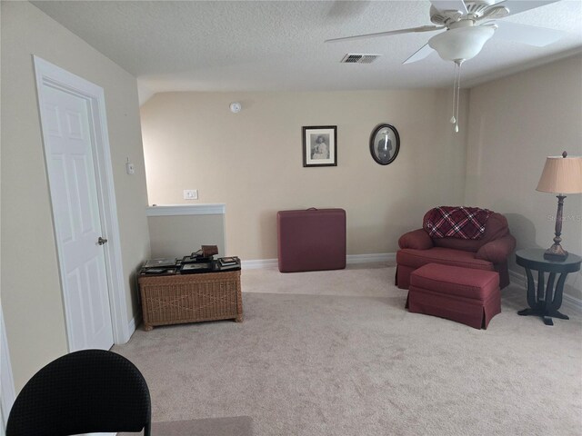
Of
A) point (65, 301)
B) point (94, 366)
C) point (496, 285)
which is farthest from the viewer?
point (496, 285)

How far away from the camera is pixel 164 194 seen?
4652 mm

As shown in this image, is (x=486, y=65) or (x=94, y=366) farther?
(x=486, y=65)

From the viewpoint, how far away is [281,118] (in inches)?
184

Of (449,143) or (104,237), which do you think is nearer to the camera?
(104,237)

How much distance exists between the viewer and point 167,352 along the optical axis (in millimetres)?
2760

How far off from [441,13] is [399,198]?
3567mm

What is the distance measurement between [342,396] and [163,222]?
234cm

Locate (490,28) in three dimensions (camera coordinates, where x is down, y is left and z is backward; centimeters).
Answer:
(-84, -89, -160)

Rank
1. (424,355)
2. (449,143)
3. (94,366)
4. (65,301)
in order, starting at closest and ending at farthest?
(94,366) → (65,301) → (424,355) → (449,143)

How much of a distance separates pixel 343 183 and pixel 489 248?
2.00 meters

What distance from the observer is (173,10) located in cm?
197

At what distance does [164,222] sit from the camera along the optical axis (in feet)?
11.7

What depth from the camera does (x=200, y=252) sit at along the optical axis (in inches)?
138

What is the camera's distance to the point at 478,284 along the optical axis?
298 centimetres

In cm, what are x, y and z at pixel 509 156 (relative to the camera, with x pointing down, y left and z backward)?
(-70, -250, -409)

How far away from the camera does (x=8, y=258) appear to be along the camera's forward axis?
153cm

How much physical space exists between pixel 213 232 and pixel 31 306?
77.7 inches

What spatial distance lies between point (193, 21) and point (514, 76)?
11.7 feet

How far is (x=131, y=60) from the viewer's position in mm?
2863

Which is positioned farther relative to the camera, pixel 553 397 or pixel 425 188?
pixel 425 188

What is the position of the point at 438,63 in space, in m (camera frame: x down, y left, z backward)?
(-1.45, -1.38, -3.34)

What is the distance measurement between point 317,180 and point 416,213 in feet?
4.92
